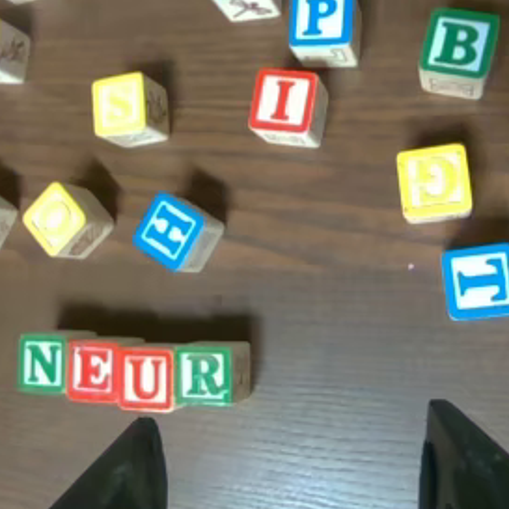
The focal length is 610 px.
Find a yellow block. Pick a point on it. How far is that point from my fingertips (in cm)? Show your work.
Where the fingertips would meet: at (274, 461), depth ~ 9.5 cm
Yellow block: at (433, 168), depth ~ 27.0 cm
Ahead = object depth - fingertip depth = 27.0 - 9.5 = 17.5 cm
Right of the fingertips ~ 7.1 cm
Down from the fingertips ~ -6.6 cm
Total distance = sqrt(ahead**2 + right**2 + down**2) = sqrt(17.5**2 + 7.1**2 + (-6.6)**2) = 20.0 cm
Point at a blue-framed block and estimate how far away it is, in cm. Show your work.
Pixel: (491, 260)
Opposite edges: (476, 248), (486, 318)
Size in pixels = sqrt((486 - 476)**2 + (318 - 248)**2) = 71 px
Physical size ~ 3.0 cm
Distance from the camera = focal length * physical size / size in pixels = 610 * 3.0 / 71 = 25.8 cm
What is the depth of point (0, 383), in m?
0.36
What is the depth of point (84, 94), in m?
0.36
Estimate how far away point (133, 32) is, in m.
0.35
